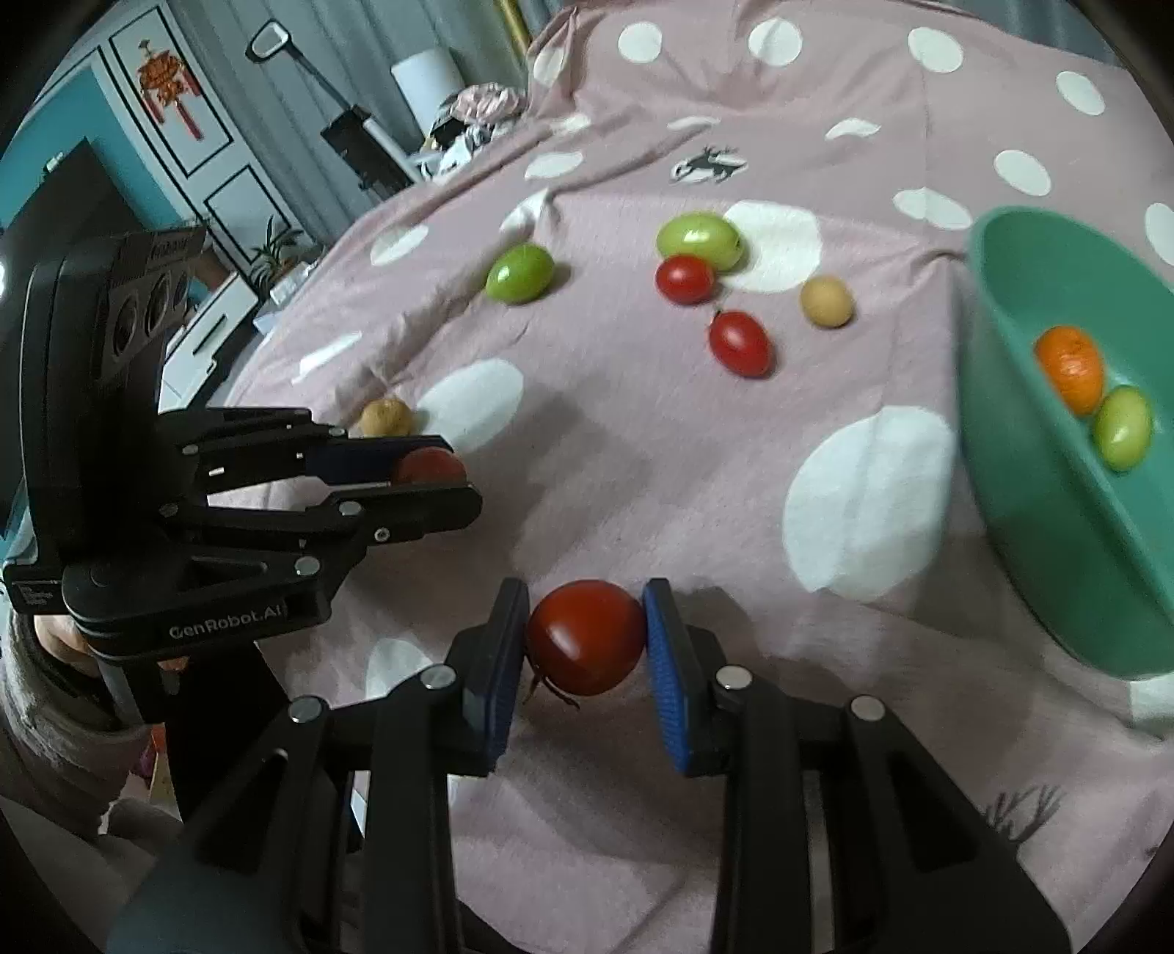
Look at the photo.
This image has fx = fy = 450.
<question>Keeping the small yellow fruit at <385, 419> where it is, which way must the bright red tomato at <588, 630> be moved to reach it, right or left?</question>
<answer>Left</answer>
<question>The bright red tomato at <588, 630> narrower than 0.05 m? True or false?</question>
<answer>True</answer>
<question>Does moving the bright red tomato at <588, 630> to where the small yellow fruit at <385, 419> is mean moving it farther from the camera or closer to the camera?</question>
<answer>Farther</answer>
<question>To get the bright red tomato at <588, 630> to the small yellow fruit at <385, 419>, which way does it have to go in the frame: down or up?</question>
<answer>Up</answer>
